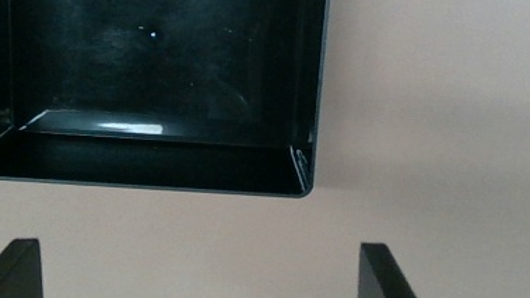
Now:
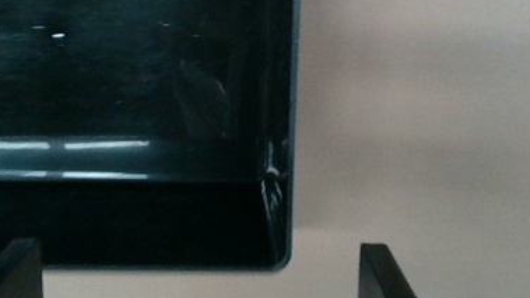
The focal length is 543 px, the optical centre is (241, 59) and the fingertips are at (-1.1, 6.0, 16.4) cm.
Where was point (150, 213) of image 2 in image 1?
[213, 160]
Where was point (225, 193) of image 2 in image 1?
[264, 154]
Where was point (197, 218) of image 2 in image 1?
[246, 165]
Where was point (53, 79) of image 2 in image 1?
[147, 65]
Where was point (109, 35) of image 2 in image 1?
[190, 36]
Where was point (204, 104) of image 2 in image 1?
[252, 89]
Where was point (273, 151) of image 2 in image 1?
[299, 130]
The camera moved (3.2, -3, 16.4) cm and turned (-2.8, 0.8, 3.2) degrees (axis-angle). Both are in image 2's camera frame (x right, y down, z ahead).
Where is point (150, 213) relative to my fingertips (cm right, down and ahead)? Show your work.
Match in image 1: (213, 160)
Lens distortion: small
Without the rotation = (213, 160) rotated by (2.8, -0.8, -3.2) degrees = (211, 134)
Shift in y = 134 - 213 = -79 px
Pixels from centre = 134 - 59 = 75 px
Depth = (focal length * move down - pixels from centre * move ahead) / shift = (543 * (-3) - 75 * 16.4) / (-79) = (-1629 - 1230) / (-79) = -2859 / (-79) = 36.2 cm
Right of the camera = (x - centre x) * depth / focal length = (150 - 241) * 36.2 / 543 = -6.1 cm
Down from the camera = (y - centre y) * depth / focal length = (213 - 59) * 36.2 / 543 = 10.3 cm
Offset = (right, down, depth) - fingertips = (-6.1, 10.3, 36.2) - (-1.1, 6.0, 16.4) = (-5.0, 4.3, 19.8) cm
Between the fingers? no
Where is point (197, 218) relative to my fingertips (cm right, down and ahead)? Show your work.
Match in image 1: (246, 165)
Lens distortion: small
Without the rotation = (246, 165) rotated by (2.8, -0.8, -3.2) degrees = (244, 137)
Shift in y = 137 - 218 = -81 px
Pixels from centre = 137 - 59 = 78 px
Depth = (focal length * move down - pixels from centre * move ahead) / shift = (543 * (-3) - 78 * 16.4) / (-81) = (-1629 - 1279.2) / (-81) = -2908.2 / (-81) = 35.9 cm
Right of the camera = (x - centre x) * depth / focal length = (197 - 241) * 35.9 / 543 = -2.9 cm
Down from the camera = (y - centre y) * depth / focal length = (218 - 59) * 35.9 / 543 = 10.5 cm
Offset = (right, down, depth) - fingertips = (-2.9, 10.5, 35.9) - (-1.1, 6.0, 16.4) = (-1.8, 4.5, 19.5) cm
Between the fingers? no
